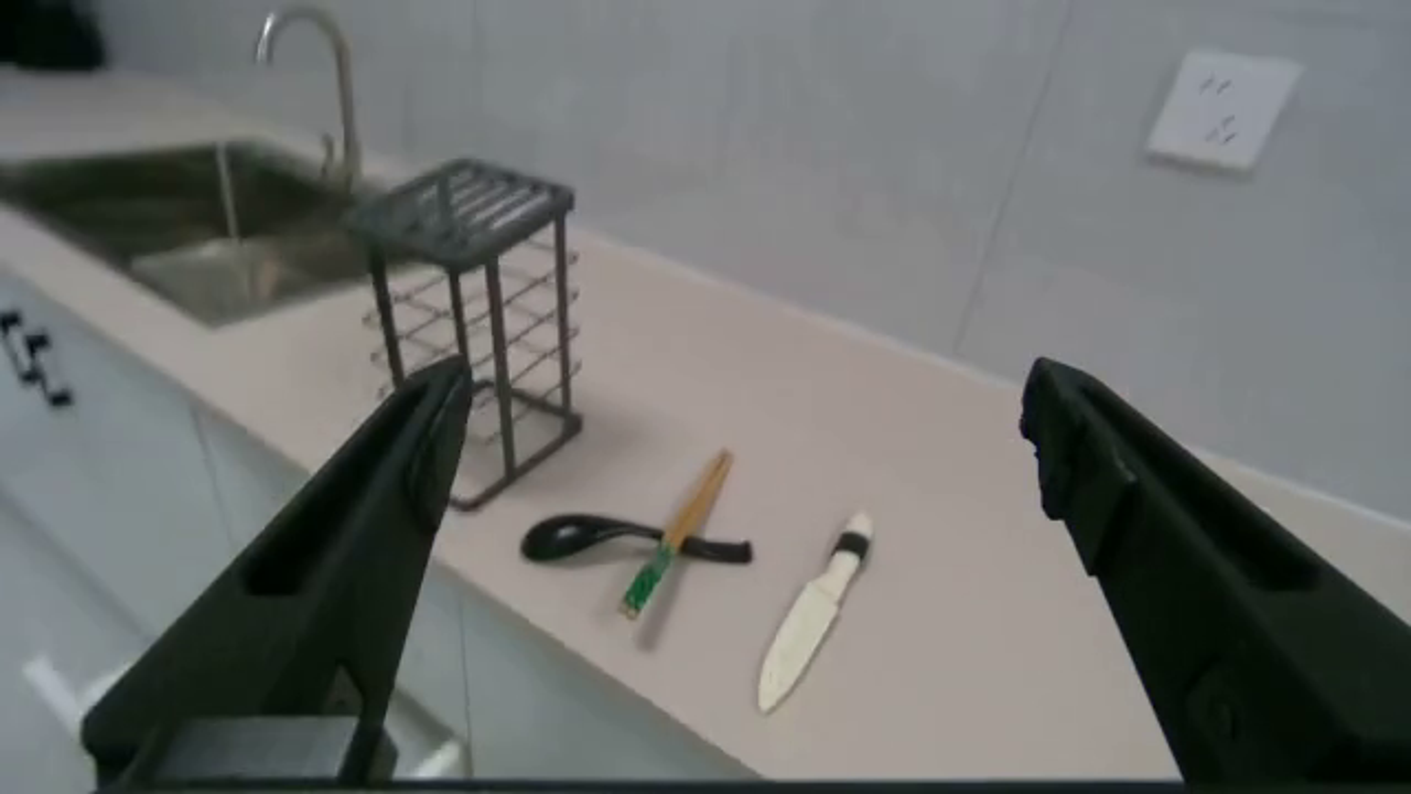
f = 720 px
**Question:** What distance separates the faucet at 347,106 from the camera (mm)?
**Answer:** Maybe 1068 millimetres.

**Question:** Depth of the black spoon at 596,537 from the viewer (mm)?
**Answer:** Looks like 503 millimetres.

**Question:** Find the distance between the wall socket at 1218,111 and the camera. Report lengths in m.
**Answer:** It's about 0.660 metres away.

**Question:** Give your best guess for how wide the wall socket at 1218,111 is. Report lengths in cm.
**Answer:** Approximately 9.6 centimetres.

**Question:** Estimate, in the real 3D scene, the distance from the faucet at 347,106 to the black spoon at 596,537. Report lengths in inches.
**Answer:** That's roughly 35.4 inches.

